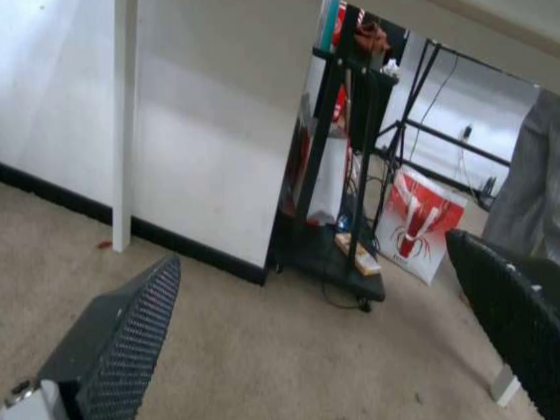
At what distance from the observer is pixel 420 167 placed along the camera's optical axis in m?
2.87

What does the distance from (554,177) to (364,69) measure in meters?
0.75

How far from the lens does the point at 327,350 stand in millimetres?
888

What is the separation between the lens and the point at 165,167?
927 mm

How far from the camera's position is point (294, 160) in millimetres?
1194

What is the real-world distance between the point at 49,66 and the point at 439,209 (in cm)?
136.0

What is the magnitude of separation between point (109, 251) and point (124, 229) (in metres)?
0.06

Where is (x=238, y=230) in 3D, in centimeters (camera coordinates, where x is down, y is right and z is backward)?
(4.9, -12.1, -96.4)

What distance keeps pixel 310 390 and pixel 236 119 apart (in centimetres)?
55.3

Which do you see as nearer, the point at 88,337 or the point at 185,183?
the point at 88,337

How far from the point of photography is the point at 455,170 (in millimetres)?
2830

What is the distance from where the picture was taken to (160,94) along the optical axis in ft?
2.84

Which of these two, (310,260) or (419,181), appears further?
(419,181)

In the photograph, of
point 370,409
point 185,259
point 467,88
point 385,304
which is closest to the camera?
point 370,409

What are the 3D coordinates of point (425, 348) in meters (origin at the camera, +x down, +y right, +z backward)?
(0.342, 0.480, -1.033)

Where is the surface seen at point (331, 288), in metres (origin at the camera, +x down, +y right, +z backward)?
(0.207, 0.183, -1.114)

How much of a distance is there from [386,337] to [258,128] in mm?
635

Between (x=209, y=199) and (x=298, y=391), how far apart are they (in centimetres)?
46.7

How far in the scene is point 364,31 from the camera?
92.3cm

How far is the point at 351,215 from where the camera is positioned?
1.40m

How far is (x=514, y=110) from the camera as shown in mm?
2668

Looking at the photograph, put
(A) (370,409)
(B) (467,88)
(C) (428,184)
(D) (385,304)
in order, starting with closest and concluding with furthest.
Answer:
(A) (370,409)
(D) (385,304)
(C) (428,184)
(B) (467,88)

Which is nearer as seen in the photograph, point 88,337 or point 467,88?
point 88,337
